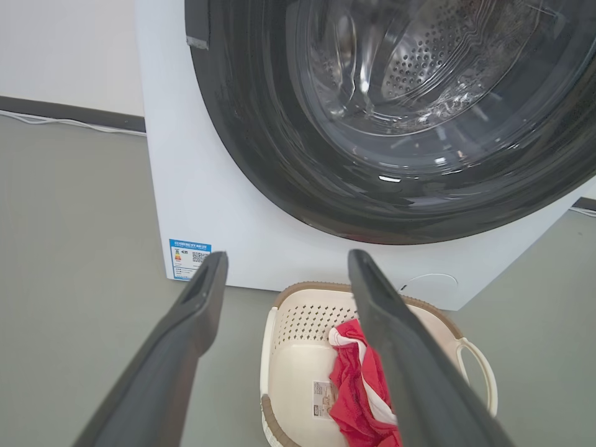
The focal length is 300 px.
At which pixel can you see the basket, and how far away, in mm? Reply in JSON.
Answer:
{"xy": [294, 365], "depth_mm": 531}

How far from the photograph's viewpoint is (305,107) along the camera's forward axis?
363mm

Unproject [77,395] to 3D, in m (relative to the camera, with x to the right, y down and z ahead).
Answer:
(-0.328, 0.255, 0.427)

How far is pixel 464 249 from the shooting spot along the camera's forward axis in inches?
20.39

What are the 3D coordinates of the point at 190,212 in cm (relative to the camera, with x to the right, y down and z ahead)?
(-16.6, -1.8, 47.3)

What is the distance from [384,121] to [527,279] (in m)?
0.774

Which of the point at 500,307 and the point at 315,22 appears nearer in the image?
the point at 315,22

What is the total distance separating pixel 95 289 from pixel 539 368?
935 millimetres

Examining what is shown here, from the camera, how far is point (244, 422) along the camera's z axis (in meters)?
0.454

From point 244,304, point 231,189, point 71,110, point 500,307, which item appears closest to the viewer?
point 231,189

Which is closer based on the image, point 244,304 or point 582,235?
point 244,304

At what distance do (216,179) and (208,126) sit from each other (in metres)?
0.077

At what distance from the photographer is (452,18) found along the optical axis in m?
0.331

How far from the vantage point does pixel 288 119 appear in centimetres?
36.0

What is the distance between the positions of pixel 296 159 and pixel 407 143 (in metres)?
0.152

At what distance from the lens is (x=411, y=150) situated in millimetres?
416

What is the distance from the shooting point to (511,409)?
564 millimetres

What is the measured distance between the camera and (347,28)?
1.089 feet
